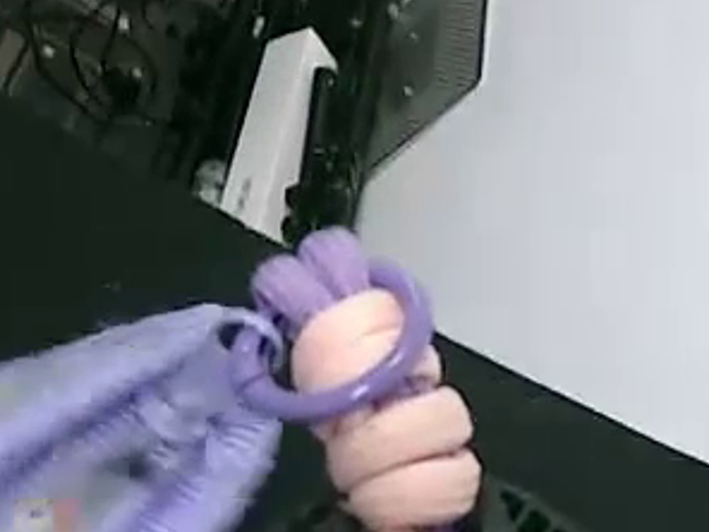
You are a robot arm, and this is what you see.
Prompt: How far would I have to move to get from the point at (3,152) to the point at (94,178) in a straight line?
a) 2.7 inches b) 1.3 inches
Response: b) 1.3 inches

Prompt: How far would I have to move to get from the point at (370,470) to the point at (379,528) in a straight line (inches)?
Response: 0.3 inches

Prompt: Tell me how far into the scene the point at (379,528) sits, measured from the camera.
a) 14.0 inches b) 8.3 inches c) 5.0 inches d) 2.9 inches
Response: c) 5.0 inches

